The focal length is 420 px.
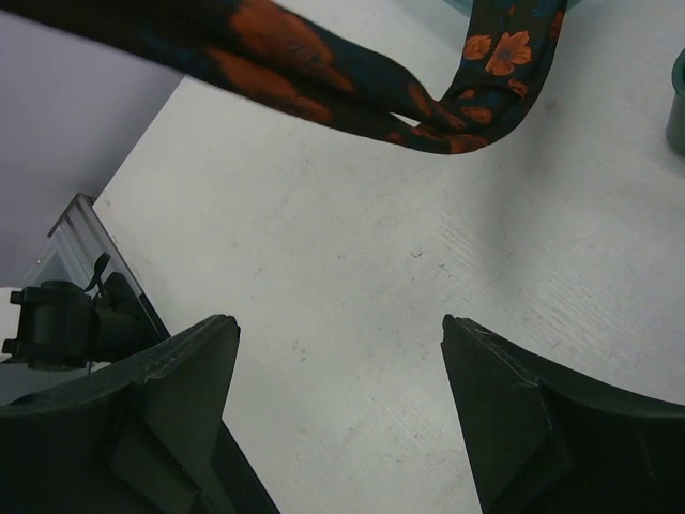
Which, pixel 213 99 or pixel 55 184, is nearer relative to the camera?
pixel 213 99

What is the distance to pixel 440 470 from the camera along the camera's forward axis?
1.104 ft

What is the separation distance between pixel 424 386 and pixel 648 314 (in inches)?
6.90

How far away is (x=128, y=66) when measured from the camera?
0.609m

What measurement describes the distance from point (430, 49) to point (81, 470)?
473 mm

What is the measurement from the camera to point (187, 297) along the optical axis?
0.515 meters

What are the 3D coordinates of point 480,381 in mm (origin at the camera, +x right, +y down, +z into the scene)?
(38, 34, 114)

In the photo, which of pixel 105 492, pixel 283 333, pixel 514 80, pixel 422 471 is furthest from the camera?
pixel 283 333

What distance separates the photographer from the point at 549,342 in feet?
1.063

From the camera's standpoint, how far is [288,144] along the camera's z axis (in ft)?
1.645

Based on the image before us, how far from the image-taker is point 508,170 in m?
0.372

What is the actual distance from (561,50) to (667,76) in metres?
0.087

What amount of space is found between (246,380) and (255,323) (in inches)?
2.36

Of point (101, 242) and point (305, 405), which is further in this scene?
point (101, 242)

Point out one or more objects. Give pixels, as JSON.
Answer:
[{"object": "tie", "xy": [322, 90]}]

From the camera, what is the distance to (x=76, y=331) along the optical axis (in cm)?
42.9

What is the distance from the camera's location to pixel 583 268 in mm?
326

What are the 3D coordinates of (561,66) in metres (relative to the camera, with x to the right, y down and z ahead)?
(0.198, -0.169, 0.373)
